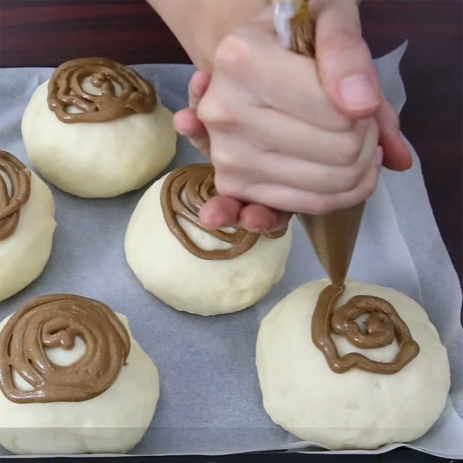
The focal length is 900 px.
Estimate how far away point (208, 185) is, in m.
0.484
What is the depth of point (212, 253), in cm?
47.7
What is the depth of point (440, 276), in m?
0.495
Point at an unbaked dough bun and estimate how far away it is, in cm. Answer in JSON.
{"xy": [353, 389], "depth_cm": 43.4}
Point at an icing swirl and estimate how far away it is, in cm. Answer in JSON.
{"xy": [191, 207], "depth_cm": 48.4}
